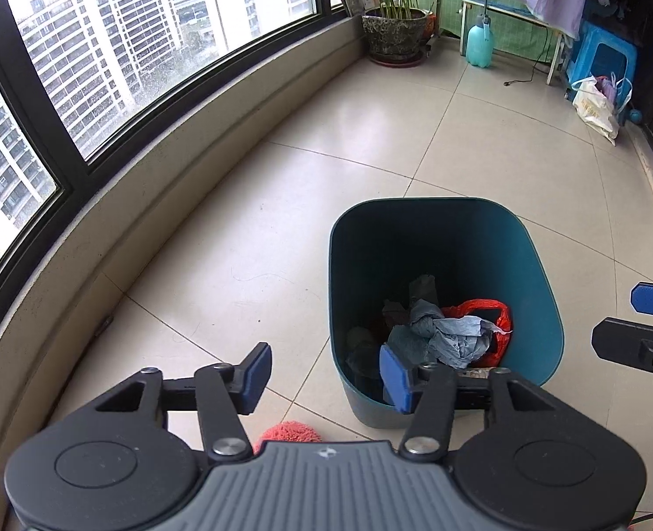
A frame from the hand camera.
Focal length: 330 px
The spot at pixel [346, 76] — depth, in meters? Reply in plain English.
The spot at pixel [346, 76] lies at roughly 1.267 m from the camera.
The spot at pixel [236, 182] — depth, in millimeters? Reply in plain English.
Looking through the camera, the spot at pixel [236, 182] is about 896 mm away.
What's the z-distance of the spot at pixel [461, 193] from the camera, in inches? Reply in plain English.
The spot at pixel [461, 193] appears at a camera distance of 31.1 in.
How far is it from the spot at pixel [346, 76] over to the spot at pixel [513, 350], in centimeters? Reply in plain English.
A string stretched from the spot at pixel [346, 76] to the spot at pixel [513, 350] would measure 130.7 cm.
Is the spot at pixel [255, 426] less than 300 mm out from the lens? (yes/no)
no
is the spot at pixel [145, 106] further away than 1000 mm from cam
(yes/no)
no
